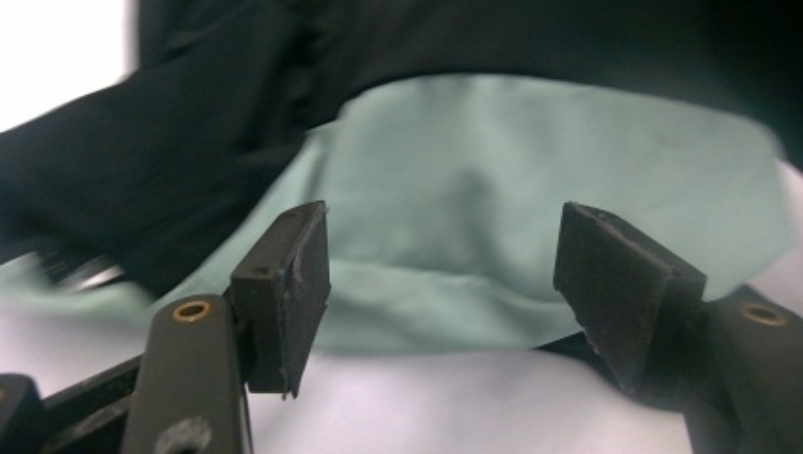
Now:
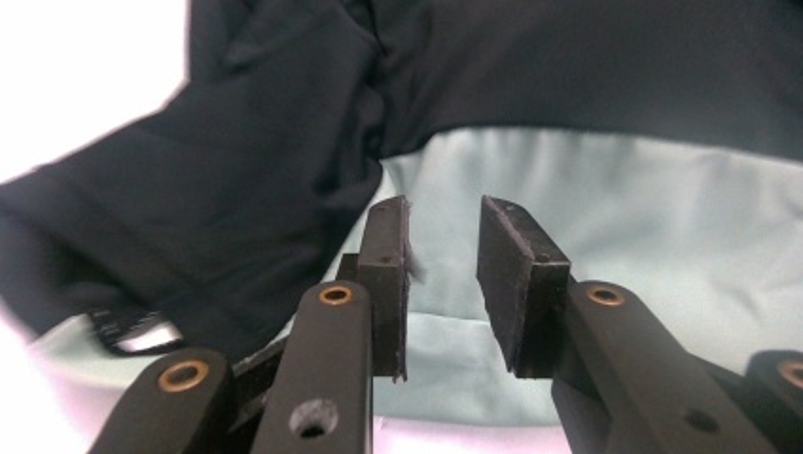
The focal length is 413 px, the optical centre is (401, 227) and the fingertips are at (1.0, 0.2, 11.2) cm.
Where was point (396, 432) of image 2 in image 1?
[338, 369]
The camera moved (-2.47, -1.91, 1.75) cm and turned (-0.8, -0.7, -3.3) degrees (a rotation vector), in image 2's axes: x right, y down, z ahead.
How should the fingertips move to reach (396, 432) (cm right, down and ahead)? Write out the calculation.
Same point in image 1: (338, 369)
Lens distortion: small
Without the rotation = (338, 369) rotated by (0.8, 0.7, 3.3) degrees = (336, 359)
Parallax in y = 359 - 432 = -73 px
Pixels from centre = 359 - 227 = 132 px
Depth = (focal length * move down - pixels from centre * move ahead) / parallax = (413 * (-1.91) - 132 * 1.75) / (-73) = (-788.83 - 231) / (-73) = -1019.83 / (-73) = 14.0 cm
Right of the camera = (x - centre x) * depth / focal length = (396 - 401) * 14.0 / 413 = -0.2 cm
Down from the camera = (y - centre y) * depth / focal length = (432 - 227) * 14.0 / 413 = 6.9 cm
Offset = (right, down, depth) - fingertips = (-0.2, 6.9, 14.0) - (1.0, 0.2, 11.2) = (-1.2, 6.7, 2.8) cm
Would the fingertips close on that exact spot? no
